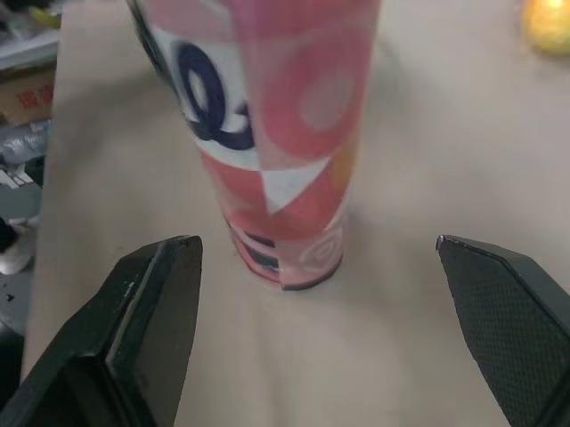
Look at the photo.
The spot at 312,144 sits 10.2 cm from the camera.
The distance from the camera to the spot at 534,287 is 6.6 cm.
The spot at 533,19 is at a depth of 27.4 cm.
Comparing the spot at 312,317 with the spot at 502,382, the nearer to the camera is the spot at 502,382.
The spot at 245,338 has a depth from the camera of 17.2 cm.
